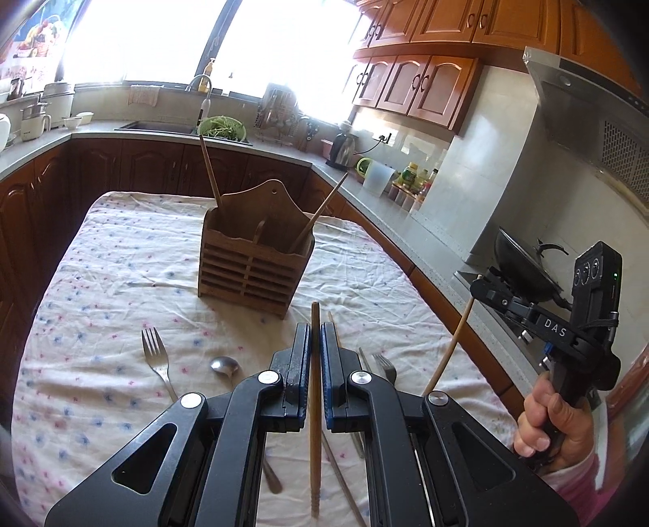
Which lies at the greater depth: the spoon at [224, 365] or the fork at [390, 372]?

In terms of distance to the camera, between the spoon at [224, 365] and the fork at [390, 372] the larger belongs to the fork.

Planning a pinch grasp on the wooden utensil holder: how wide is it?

The wooden utensil holder measures 14.4 cm across.

